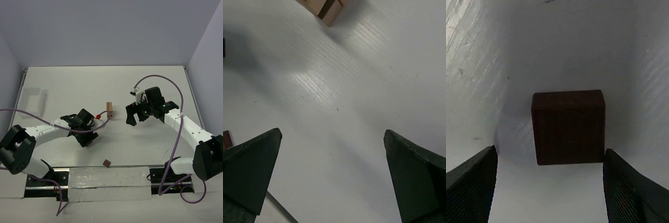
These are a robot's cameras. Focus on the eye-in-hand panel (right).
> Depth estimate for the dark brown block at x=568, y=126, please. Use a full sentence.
The range from the camera to the dark brown block at x=568, y=126 is 130 mm.
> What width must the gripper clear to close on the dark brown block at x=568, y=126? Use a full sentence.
The dark brown block at x=568, y=126 is roughly 30 mm across.
